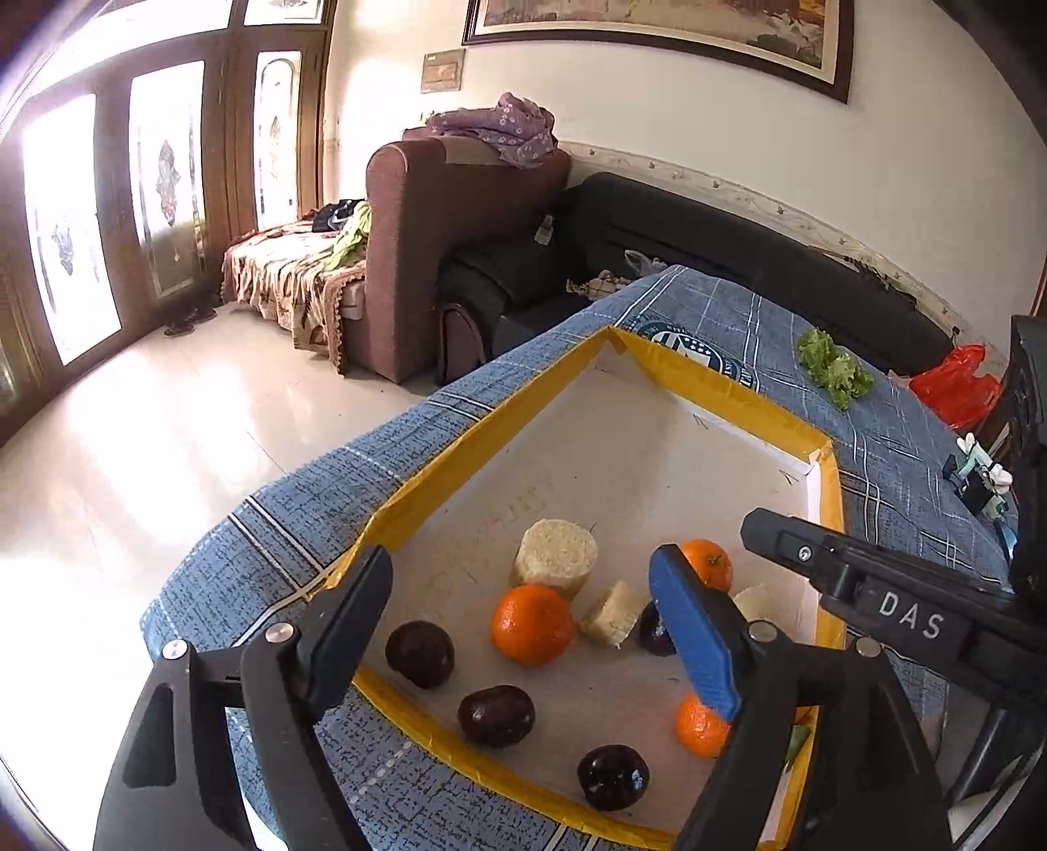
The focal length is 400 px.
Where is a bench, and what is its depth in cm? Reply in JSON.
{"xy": [275, 524], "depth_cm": 18.4}
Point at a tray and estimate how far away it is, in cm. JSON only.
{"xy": [720, 387], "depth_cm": 31.2}
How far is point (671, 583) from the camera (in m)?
0.094
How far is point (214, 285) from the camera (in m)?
2.030
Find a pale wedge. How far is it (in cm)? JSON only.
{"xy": [612, 614], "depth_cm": 16.0}
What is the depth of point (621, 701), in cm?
15.0
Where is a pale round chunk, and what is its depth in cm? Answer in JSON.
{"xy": [555, 557], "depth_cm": 17.3}
